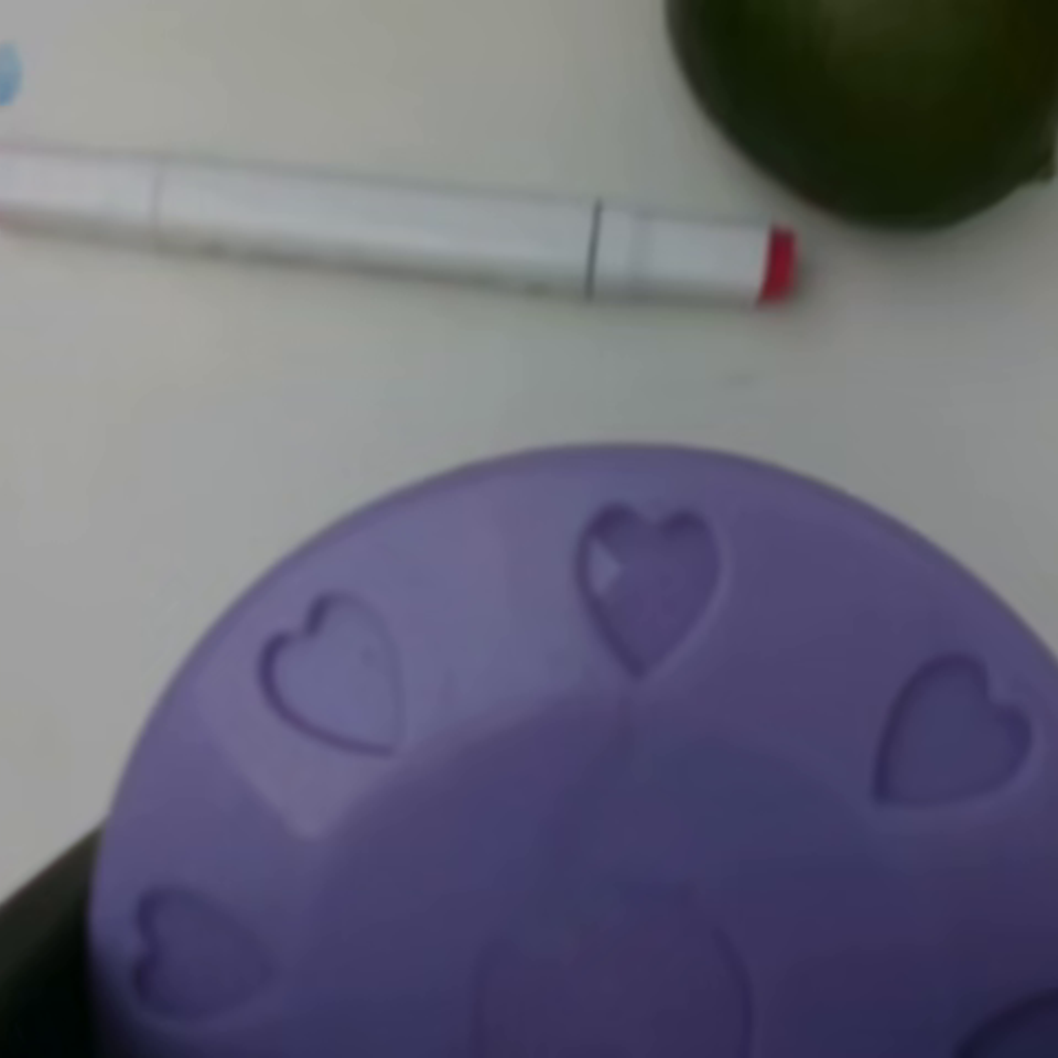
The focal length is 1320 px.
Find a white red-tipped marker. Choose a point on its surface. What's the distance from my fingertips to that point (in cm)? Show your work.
Where the fingertips would meet: at (612, 879), depth ≈ 12.0 cm
White red-tipped marker: at (369, 221), depth ≈ 24.3 cm
Ahead = object depth - fingertip depth = 24.3 - 12.0 = 12.3 cm
Right of the fingertips ≈ -4.0 cm
Down from the fingertips ≈ -8.8 cm
Total distance = √(ahead² + right² + down²) = √(12.3² + (-4.0)² + (-8.8)²) = 15.6 cm
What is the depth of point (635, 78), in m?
0.258
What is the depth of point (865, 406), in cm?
25.6
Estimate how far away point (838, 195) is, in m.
0.228
